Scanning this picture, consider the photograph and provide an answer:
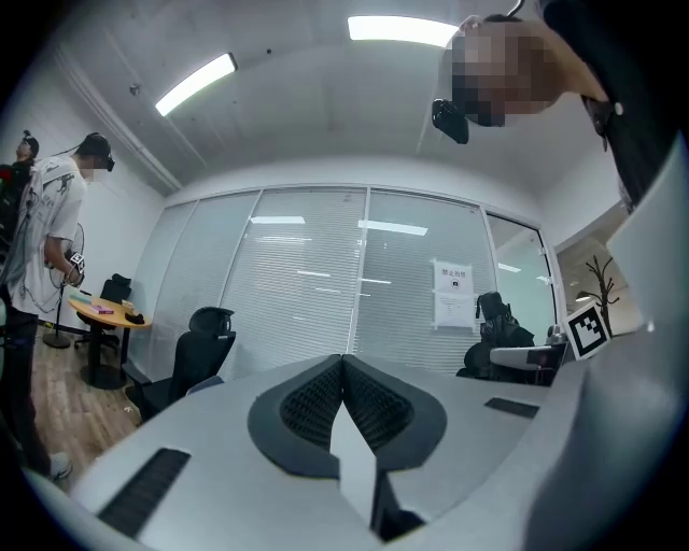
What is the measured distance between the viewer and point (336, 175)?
1454 mm

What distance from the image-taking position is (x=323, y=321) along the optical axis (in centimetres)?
105.2

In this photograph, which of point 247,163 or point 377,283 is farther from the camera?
point 247,163

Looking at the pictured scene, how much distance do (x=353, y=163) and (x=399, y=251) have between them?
110.6cm

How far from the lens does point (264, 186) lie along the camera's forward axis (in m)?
1.511

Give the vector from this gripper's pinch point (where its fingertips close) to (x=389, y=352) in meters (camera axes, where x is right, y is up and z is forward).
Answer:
(0.285, -0.427, 0.842)

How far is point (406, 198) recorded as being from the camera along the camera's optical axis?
1.302m

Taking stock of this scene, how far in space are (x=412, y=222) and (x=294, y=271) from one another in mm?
1015

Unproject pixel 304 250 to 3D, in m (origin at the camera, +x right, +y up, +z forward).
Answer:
(-0.301, 0.207, 1.231)

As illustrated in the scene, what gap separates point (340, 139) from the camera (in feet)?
5.468

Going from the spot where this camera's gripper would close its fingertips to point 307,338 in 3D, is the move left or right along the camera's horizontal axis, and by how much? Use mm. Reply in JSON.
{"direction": "left", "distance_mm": 244}

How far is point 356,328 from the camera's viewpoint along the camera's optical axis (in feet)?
3.334

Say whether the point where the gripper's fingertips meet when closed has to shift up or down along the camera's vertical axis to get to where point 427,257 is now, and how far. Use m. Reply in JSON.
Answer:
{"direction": "up", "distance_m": 0.194}

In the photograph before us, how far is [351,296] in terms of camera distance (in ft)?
3.561

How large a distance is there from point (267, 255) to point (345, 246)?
25.04 inches

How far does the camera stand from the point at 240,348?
1.043 m

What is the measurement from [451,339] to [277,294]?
126.3 centimetres

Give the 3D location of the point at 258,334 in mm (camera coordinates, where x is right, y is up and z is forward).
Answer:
(-607, -417, 1063)

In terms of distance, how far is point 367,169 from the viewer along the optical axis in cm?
144.6

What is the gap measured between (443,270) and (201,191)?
3.042 meters

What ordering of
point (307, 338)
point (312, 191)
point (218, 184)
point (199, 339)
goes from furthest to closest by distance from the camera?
point (218, 184) → point (312, 191) → point (307, 338) → point (199, 339)

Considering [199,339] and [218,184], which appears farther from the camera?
[218,184]

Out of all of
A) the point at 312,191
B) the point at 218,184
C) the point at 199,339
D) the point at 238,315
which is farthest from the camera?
the point at 218,184

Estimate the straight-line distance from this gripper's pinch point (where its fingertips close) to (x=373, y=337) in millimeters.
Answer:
960

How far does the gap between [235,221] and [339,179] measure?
1128 mm

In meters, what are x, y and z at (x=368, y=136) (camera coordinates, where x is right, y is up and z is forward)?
(0.322, 1.758, 1.639)

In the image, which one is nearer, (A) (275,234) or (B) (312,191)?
(A) (275,234)
